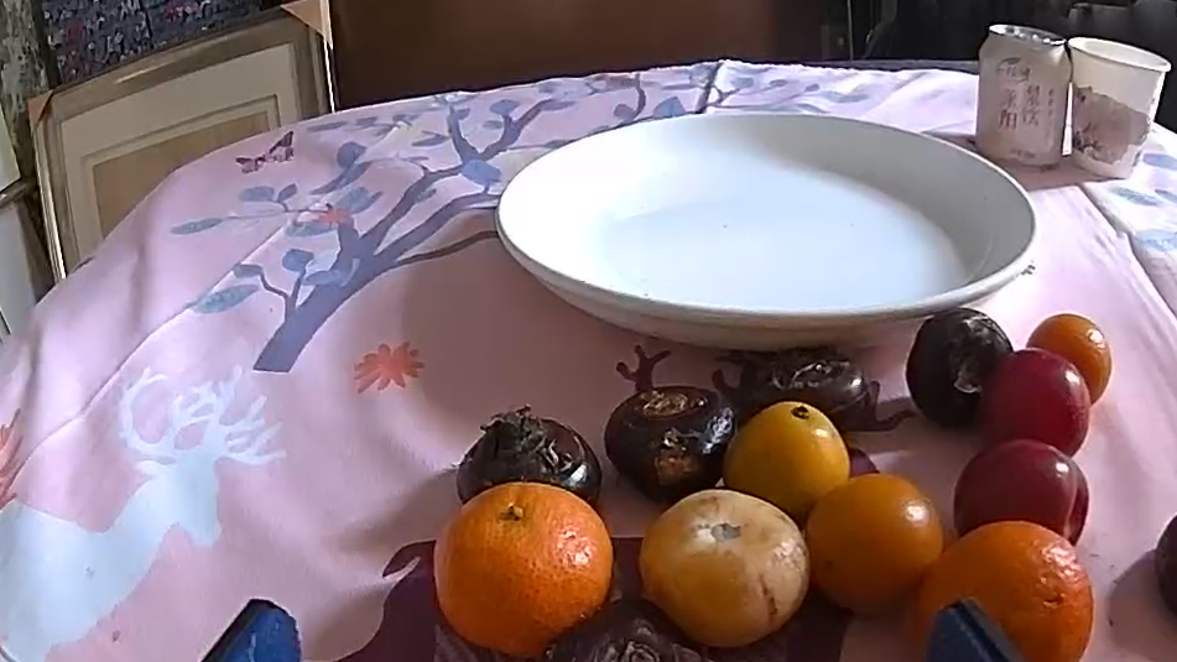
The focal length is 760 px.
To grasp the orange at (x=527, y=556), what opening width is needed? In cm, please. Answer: 4.7cm.
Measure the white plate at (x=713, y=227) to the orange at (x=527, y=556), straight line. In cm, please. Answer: 24.5cm.
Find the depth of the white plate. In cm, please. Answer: 37.7cm.
